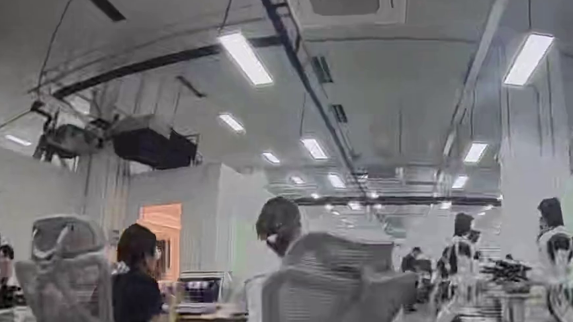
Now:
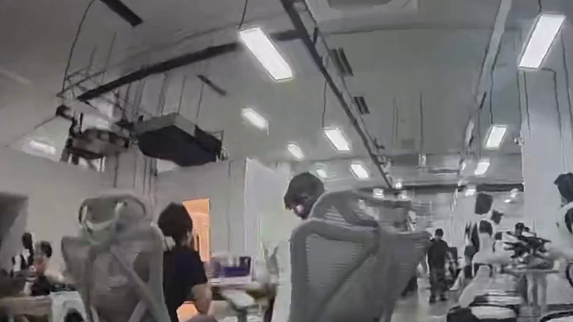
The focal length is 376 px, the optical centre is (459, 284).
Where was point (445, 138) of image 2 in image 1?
[423, 150]
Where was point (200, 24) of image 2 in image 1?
[181, 24]
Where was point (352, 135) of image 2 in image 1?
[329, 144]
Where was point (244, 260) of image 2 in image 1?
[212, 282]
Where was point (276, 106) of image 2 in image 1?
[253, 112]
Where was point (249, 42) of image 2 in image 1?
[229, 46]
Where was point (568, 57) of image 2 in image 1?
[552, 76]
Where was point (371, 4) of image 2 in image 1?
[357, 13]
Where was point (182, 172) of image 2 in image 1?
[155, 175]
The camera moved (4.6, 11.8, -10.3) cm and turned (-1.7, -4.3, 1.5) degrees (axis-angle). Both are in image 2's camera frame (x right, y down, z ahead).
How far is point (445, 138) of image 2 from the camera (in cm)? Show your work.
In image 1: (423, 150)
Lens distortion: too large to triangulate
Depth ≈ 848.1 cm
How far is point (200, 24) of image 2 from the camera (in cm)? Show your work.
In image 1: (181, 24)
Lens distortion: too large to triangulate
Depth ≈ 355.7 cm
